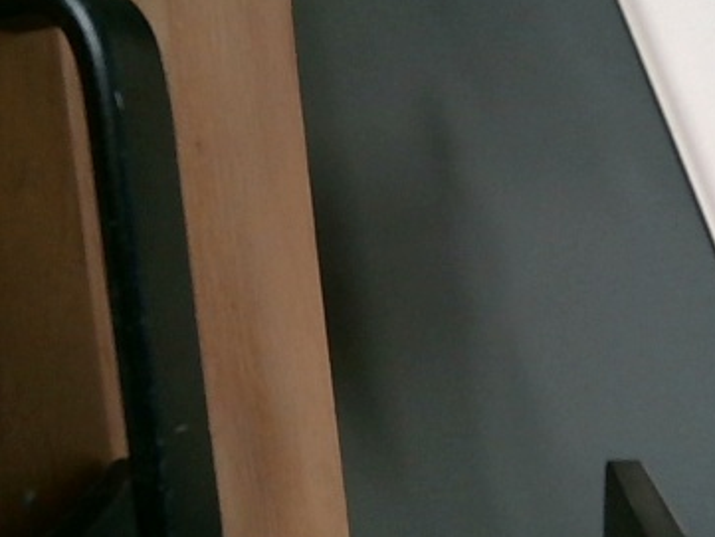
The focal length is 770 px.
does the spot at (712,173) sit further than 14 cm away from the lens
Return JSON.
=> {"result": true}
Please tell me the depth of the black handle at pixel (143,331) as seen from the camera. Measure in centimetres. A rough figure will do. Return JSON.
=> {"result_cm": 12}
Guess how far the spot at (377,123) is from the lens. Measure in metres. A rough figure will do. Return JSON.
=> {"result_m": 0.39}
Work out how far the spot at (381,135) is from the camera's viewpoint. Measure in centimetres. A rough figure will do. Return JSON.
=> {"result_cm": 39}
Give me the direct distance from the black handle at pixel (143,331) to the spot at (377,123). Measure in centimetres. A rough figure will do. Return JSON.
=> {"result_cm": 29}
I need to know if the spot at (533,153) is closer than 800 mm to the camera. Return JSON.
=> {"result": true}
